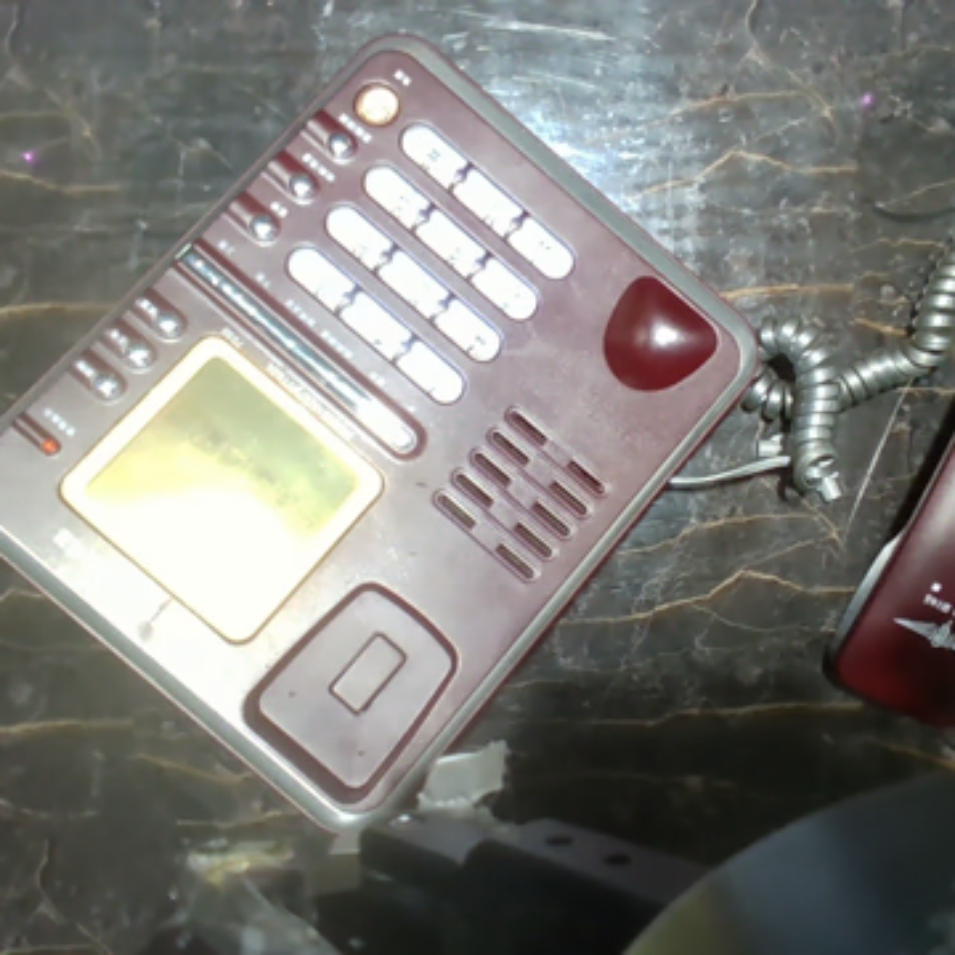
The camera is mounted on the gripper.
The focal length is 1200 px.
### Can the hand, opened 3.1 cm, get around the yellowish display?
1. No 2. Yes
1.

